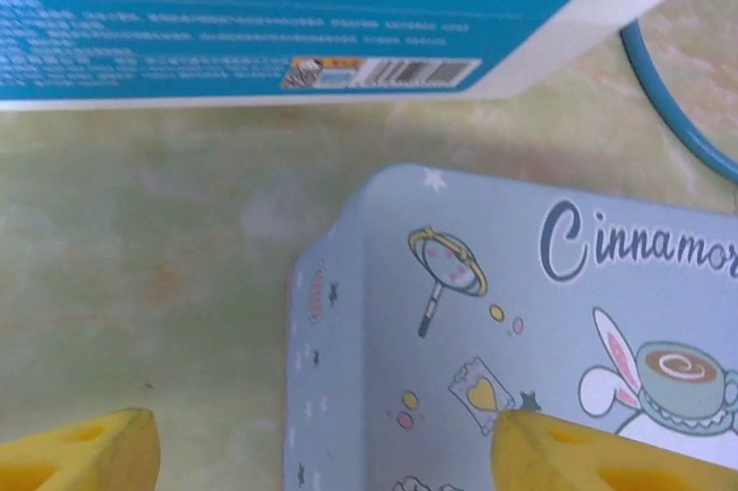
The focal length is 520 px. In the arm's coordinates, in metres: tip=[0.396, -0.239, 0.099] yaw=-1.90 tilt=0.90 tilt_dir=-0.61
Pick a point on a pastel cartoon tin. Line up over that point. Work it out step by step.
Pastel cartoon tin: pixel (490, 360)
Going straight down, the gripper lands at: (242, 411)
Gap right in the picture ≈ 0.043 m
Gap up in the picture ≈ 0.010 m
Picture right, in the arm's axes = (cos(yaw), sin(yaw)) = (cos(-1.90), sin(-1.90)) = (-0.323, -0.946)
Picture up, in the arm's axes = (-sin(yaw), cos(yaw)) = (0.946, -0.323)
Move = gap right * picture right + gap up * picture up = 0.043 * (-0.323, -0.946) + 0.010 * (0.946, -0.323) = (-0.004, -0.044) m
Goal = tip + move = (0.396, -0.239) + (-0.004, -0.044) = (0.392, -0.283) m
Distance to move = sqrt((-0.004)^2 + (-0.044)^2) = 0.044 m
Lined up before the move (within 0.02 m)? 0.044 >= 0.02, so no
